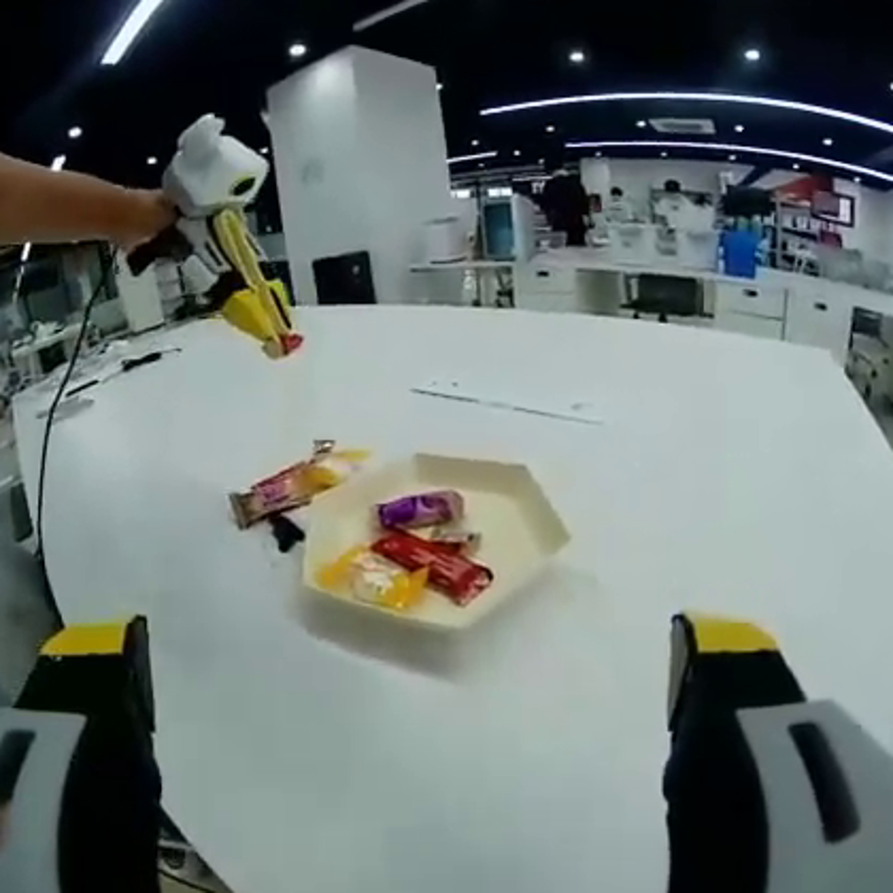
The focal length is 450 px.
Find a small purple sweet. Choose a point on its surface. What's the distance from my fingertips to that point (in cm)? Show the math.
Where the fingertips would meet: pixel (449, 606), depth: about 12.8 cm
Small purple sweet: pixel (426, 509), depth: about 37.7 cm
Forward = object depth - fingertip depth = 37.7 - 12.8 = 24.9 cm
Right of the fingertips: about 0.1 cm
Down from the fingertips: about 1.7 cm
Straight-line distance = sqrt(forward^2 + right^2 + down^2) = sqrt(24.9^2 + 0.1^2 + 1.7^2) = 25.0 cm
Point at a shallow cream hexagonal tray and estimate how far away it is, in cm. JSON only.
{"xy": [511, 513], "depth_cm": 38.5}
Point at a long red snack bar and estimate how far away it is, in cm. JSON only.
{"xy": [453, 573], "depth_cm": 31.0}
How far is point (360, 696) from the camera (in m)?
0.239
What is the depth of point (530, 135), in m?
5.244
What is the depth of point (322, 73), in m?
2.590
